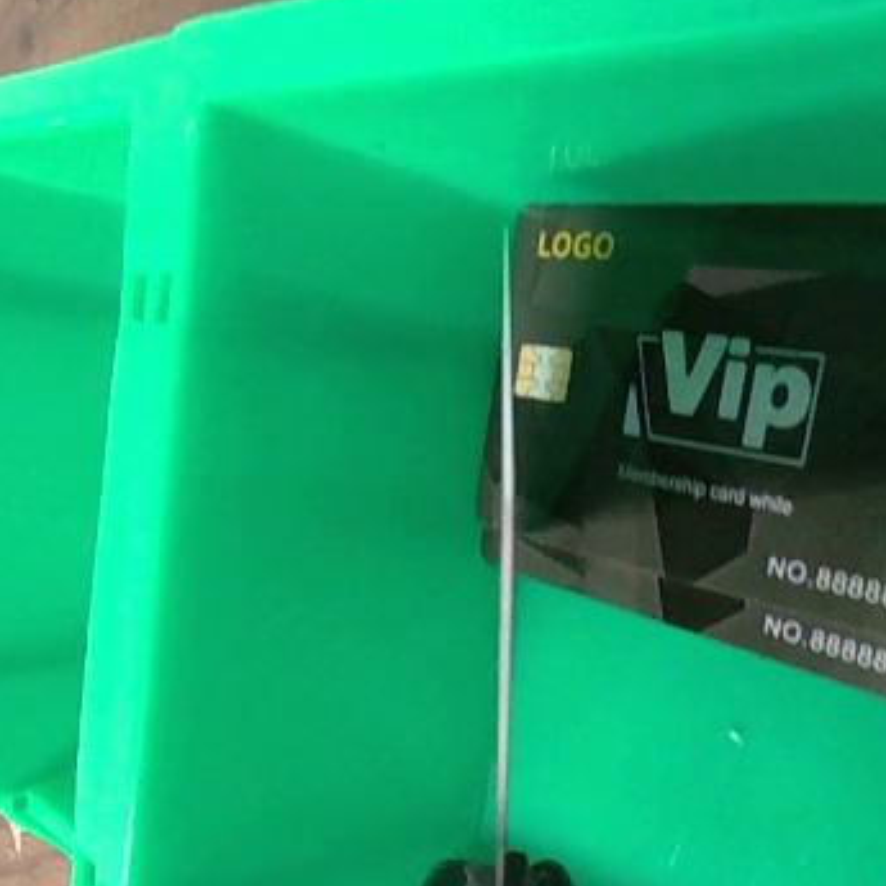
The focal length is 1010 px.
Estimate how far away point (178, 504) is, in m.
0.135
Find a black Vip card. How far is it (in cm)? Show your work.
Location: (764, 391)
Edge pixels: (780, 209), (780, 658)
Size in pixels = 658 - 209 = 449 px
Physical size ≈ 6.1 cm
Distance = focal length × physical size / size in pixels = 1010 × 6.1 / 449 = 13.7 cm
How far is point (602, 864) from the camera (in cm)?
18.2
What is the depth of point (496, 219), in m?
0.163
